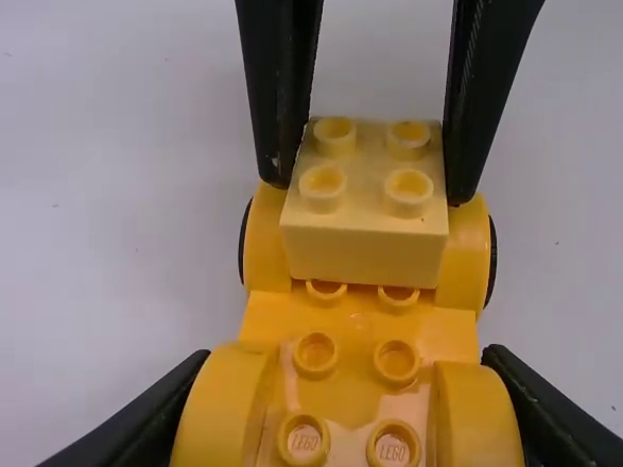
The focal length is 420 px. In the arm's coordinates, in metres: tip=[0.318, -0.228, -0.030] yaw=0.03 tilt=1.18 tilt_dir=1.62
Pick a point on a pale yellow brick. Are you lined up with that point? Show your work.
Pale yellow brick: at (367, 255)
Spot straight below the gripper: (350, 370)
Gap right in the picture ≈ 0.004 m
Gap up in the picture ≈ 0.015 m
Picture right, in the arm's axes = (cos(yaw), sin(yaw)) = (cos(0.03), sin(0.03)) = (1.000, 0.030)
Picture up, in the arm's axes = (-sin(yaw), cos(yaw)) = (-0.030, 1.000)
Move = gap right × picture right + gap up × picture up = 0.004 × (1.000, 0.030) + 0.015 × (-0.030, 1.000) = (0.004, 0.015) m
Goal = tip + move = (0.318, -0.228) + (0.004, 0.015) = (0.322, -0.213) m
Distance to move = √(0.004² + 0.015²) = 0.016 m
Lined up (within 0.02 m)? 0.016 < 0.02, so yes
